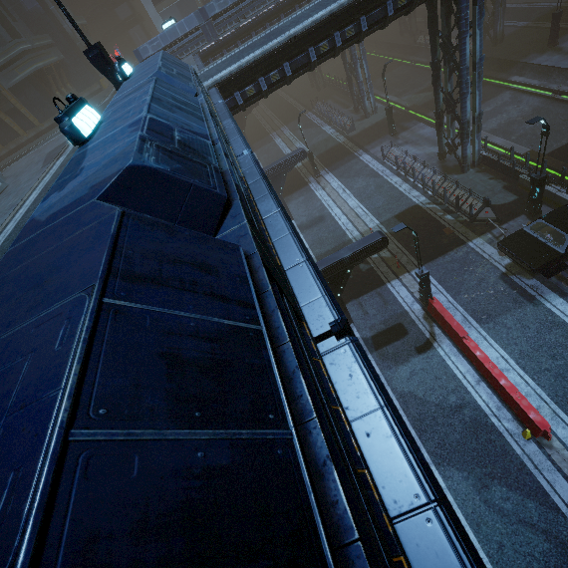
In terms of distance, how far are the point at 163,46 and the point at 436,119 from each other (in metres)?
21.2

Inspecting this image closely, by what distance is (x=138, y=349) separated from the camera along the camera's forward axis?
1397 millimetres

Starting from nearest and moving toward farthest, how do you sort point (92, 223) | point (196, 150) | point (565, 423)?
1. point (92, 223)
2. point (196, 150)
3. point (565, 423)

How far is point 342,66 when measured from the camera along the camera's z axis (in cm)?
5049

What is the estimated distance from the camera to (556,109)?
2399cm

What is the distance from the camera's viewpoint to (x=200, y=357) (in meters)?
1.53

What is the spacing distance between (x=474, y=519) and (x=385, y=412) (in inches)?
472

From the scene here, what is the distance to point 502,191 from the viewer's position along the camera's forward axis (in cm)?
1951

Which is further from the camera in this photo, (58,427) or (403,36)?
(403,36)

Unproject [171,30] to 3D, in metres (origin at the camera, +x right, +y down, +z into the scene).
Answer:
(-8.62, -19.49, 24.85)

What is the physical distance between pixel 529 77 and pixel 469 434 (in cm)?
3110

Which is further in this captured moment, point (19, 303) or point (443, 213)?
point (443, 213)

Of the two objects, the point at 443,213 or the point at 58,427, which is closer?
the point at 58,427

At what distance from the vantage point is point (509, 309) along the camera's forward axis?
14.8 m

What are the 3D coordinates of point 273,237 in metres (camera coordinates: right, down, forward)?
(-0.16, -0.73, 5.07)

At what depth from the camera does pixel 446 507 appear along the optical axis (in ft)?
7.22

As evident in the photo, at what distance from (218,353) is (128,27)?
240 ft

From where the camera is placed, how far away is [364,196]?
24814 millimetres

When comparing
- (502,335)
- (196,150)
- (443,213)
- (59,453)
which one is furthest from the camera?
(443,213)

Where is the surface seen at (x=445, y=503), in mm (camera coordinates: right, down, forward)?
(1142, 1550, 2223)

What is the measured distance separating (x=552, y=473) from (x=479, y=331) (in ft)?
19.1

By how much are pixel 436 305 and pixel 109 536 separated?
16.5m

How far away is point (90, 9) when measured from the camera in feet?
168
